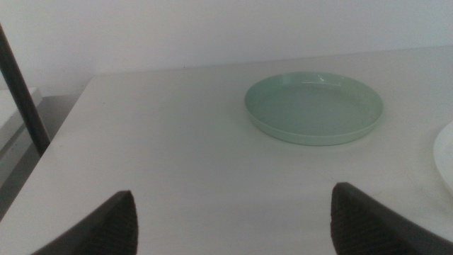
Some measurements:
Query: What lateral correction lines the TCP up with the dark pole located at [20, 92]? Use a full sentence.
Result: The lateral move that lines the hand up with the dark pole located at [20, 92] is 255 mm left.
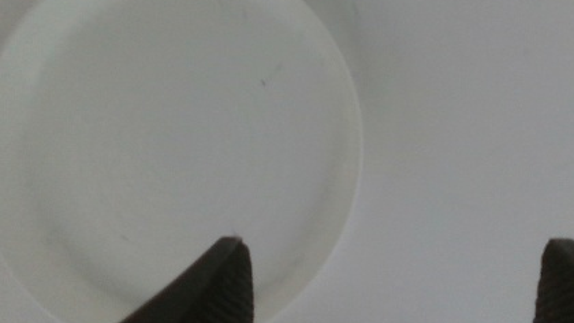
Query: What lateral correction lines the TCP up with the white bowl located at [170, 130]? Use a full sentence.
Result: The lateral move that lines the hand up with the white bowl located at [170, 130] is 96 mm left.
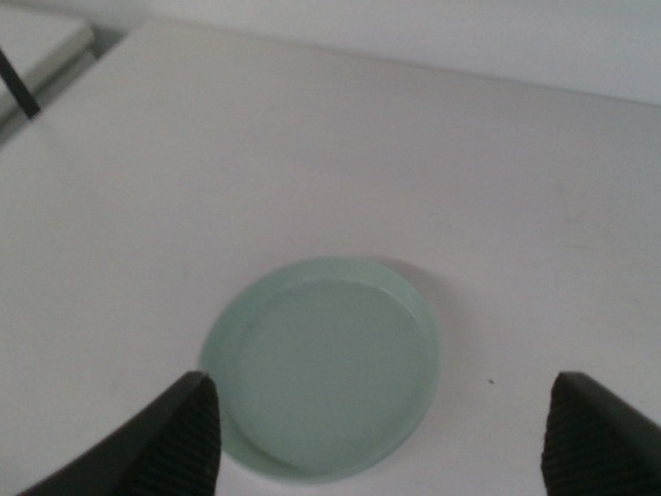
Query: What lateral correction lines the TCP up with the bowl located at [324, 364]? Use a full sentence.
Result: The lateral move that lines the hand up with the bowl located at [324, 364] is 25 mm left.
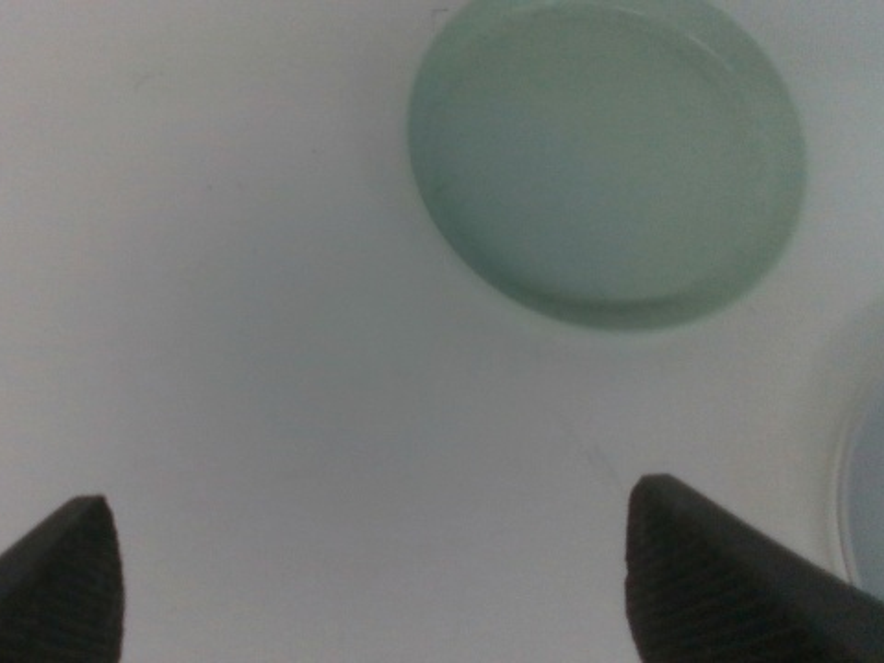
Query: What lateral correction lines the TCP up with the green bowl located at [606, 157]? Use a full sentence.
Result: The lateral move that lines the hand up with the green bowl located at [606, 157] is 119 mm right.
